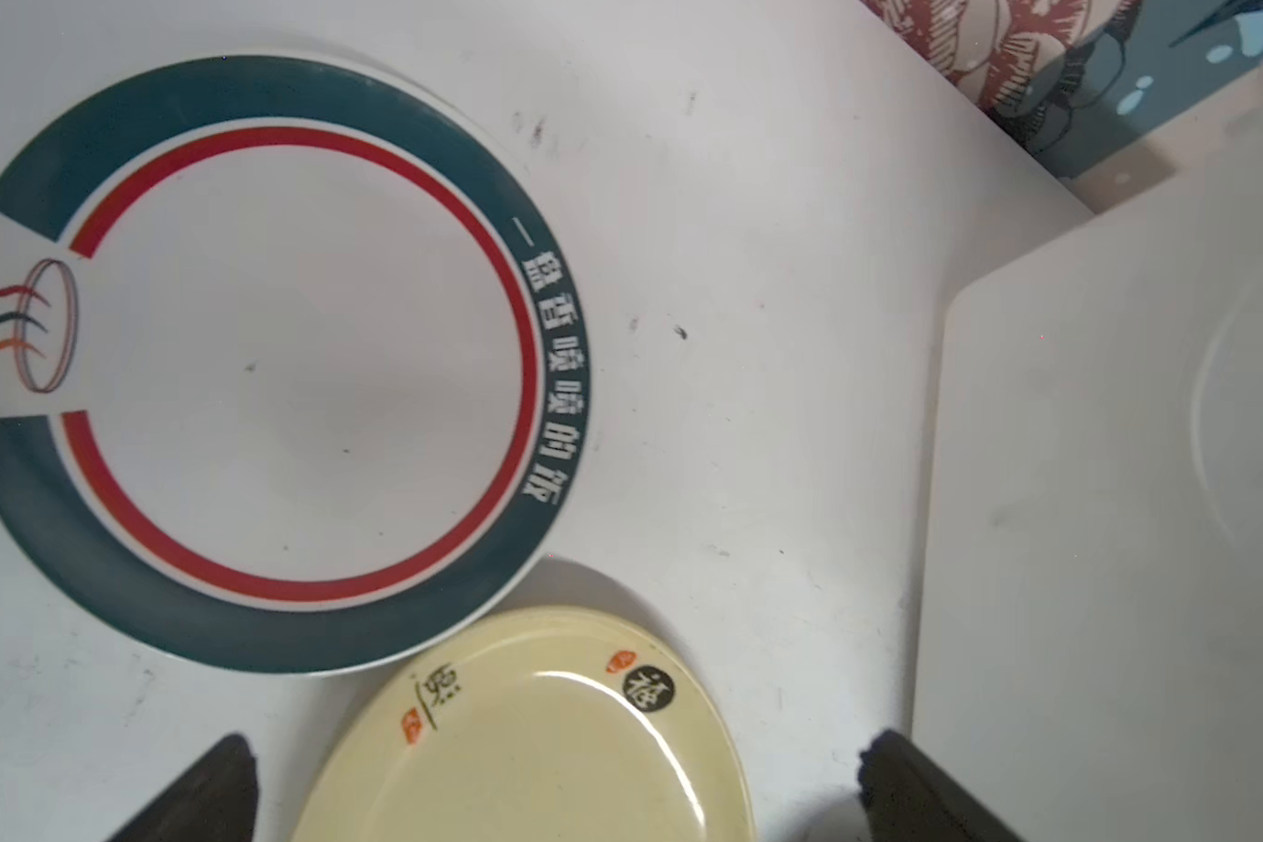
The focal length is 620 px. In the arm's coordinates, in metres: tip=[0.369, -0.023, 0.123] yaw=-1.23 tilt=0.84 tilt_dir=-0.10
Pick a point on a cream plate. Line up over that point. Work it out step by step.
Cream plate: at (527, 825)
Where the gripper would land: (405, 686)
Error right in the image ≈ 0.044 m
Error up in the image ≈ -0.042 m
Image right, in the arm's axes = (cos(yaw), sin(yaw)) = (cos(-1.23), sin(-1.23)) = (0.334, -0.942)
Image up, in the arm's axes = (-sin(yaw), cos(yaw)) = (0.942, 0.334)
Move = error right * image right + error up * image up = 0.044 * (0.334, -0.942) + (-0.042) * (0.942, 0.334) = (-0.025, -0.055) m
New position = tip + move = (0.369, -0.023) + (-0.025, -0.055) = (0.344, -0.078) m
Distance to move = sqrt((-0.025)^2 + (-0.055)^2) = 0.060 m
Lined up before the move (within 0.02 m)? 0.060 >= 0.02, so no
